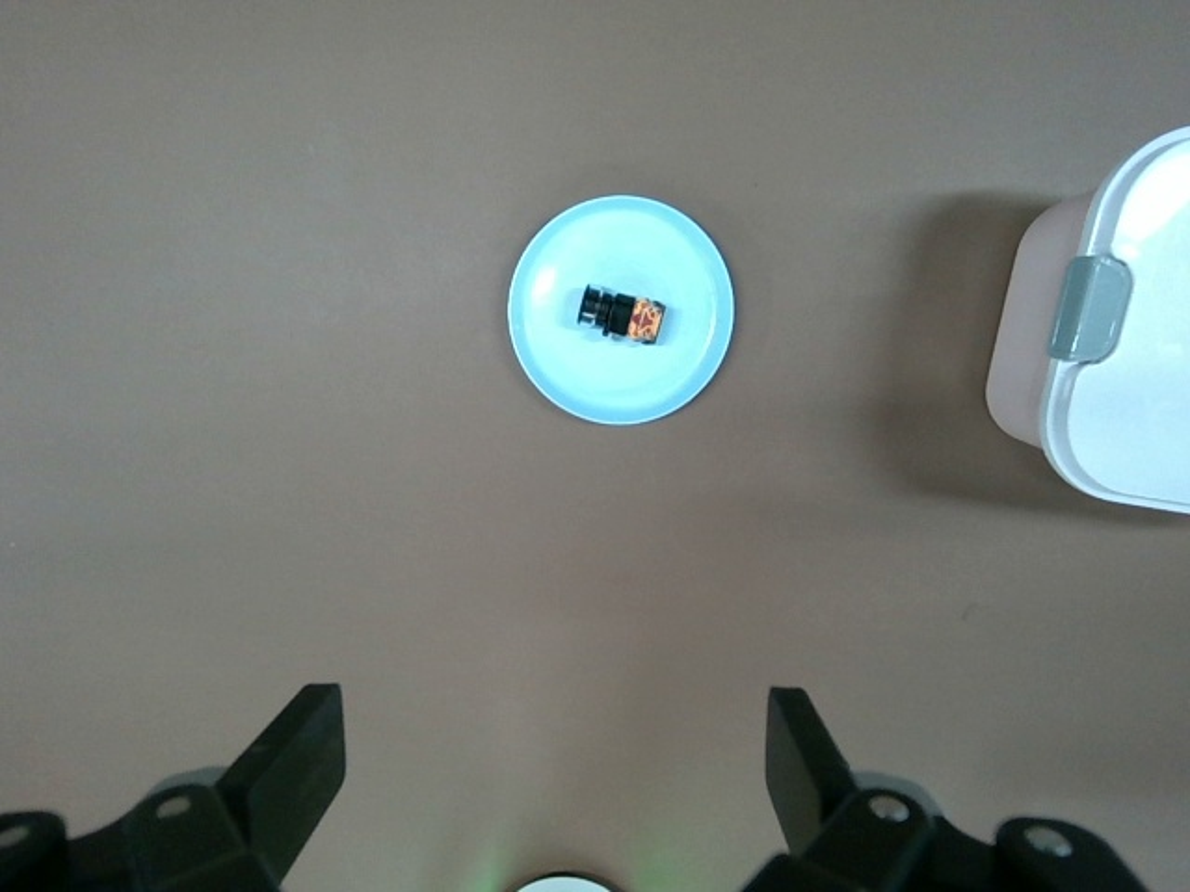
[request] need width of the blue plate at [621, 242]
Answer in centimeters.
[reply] About 18.7 cm.
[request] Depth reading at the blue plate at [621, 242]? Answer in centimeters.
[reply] About 59.6 cm.
